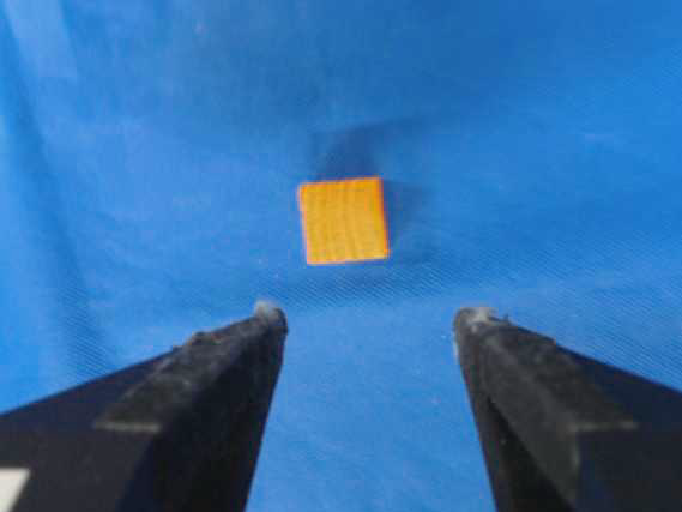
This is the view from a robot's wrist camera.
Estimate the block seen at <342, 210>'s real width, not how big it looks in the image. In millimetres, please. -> I'd put it at 25mm.
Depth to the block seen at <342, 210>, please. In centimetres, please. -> 23.8cm from the camera.
